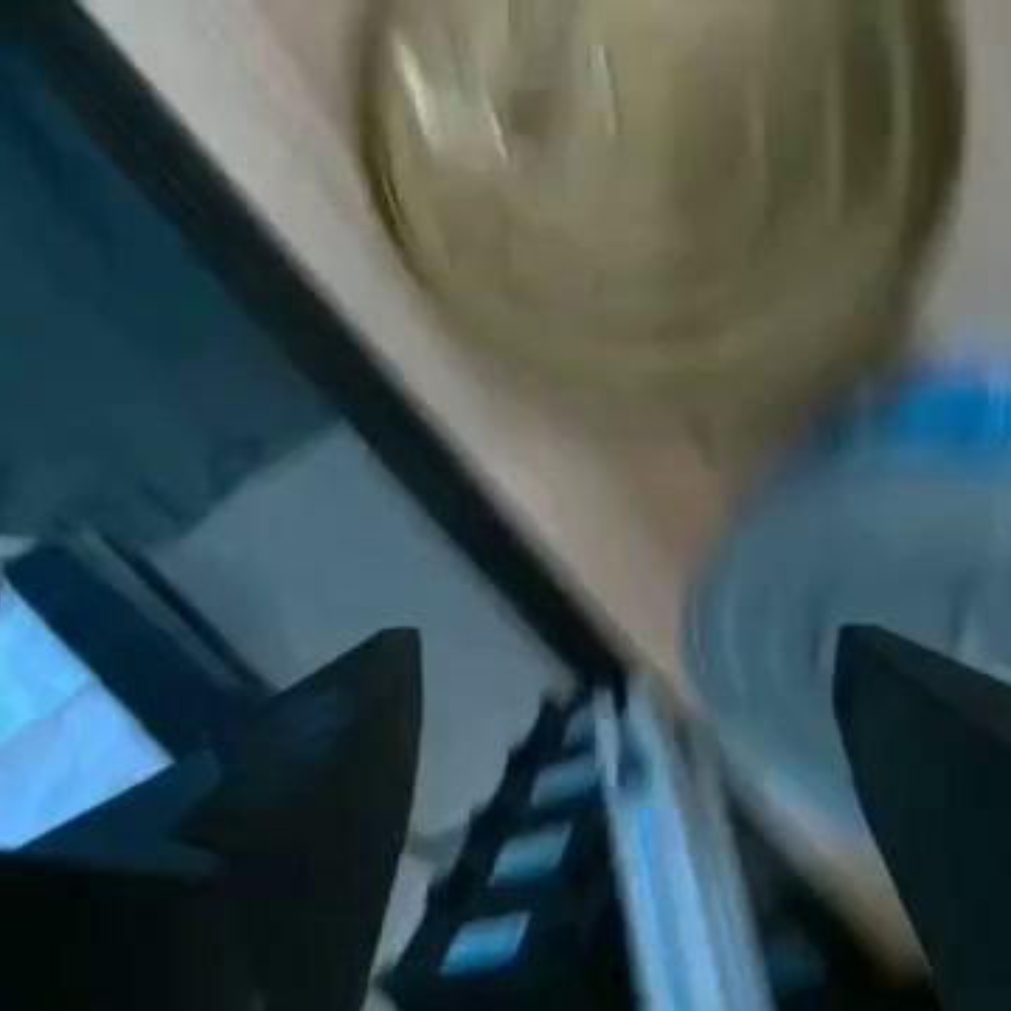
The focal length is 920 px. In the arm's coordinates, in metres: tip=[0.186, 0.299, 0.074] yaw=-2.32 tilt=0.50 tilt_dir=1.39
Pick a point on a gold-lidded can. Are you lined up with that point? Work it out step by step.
Gold-lidded can: pixel (652, 169)
Where the gripper would land: (797, 382)
Error right in the image ≈ -0.020 m
Error up in the image ≈ 0.042 m
Image right, in the arm's axes = (cos(yaw), sin(yaw)) = (cos(-2.32), sin(-2.32)) = (-0.681, -0.732)
Image up, in the arm's axes = (-sin(yaw), cos(yaw)) = (0.732, -0.681)
Move = error right × image right + error up × image up = -0.020 × (-0.681, -0.732) + 0.042 × (0.732, -0.681) = (0.044, -0.014) m
New position = tip + move = (0.186, 0.299) + (0.044, -0.014) = (0.230, 0.285) m
Length of the move = √(0.044² + (-0.014)²) = 0.046 m
Lined up (within 0.02 m)? 0.046 ≥ 0.02, so no
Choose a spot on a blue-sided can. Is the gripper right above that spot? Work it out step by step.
Blue-sided can: pixel (975, 633)
Where the gripper would land: (797, 382)
Error right in the image ≈ 0.040 m
Error up in the image ≈ -0.027 m
Image right, in the arm's axes = (cos(yaw), sin(yaw)) = (cos(-2.32), sin(-2.32)) = (-0.681, -0.732)
Image up, in the arm's axes = (-sin(yaw), cos(yaw)) = (0.732, -0.681)
Move = error right × image right + error up × image up = 0.040 × (-0.681, -0.732) + (-0.027) × (0.732, -0.681) = (-0.047, -0.011) m
New position = tip + move = (0.186, 0.299) + (-0.047, -0.011) = (0.139, 0.288) m
Length of the move = √((-0.047)² + (-0.011)²) = 0.048 m
Lined up (within 0.02 m)? 0.048 ≥ 0.02, so no
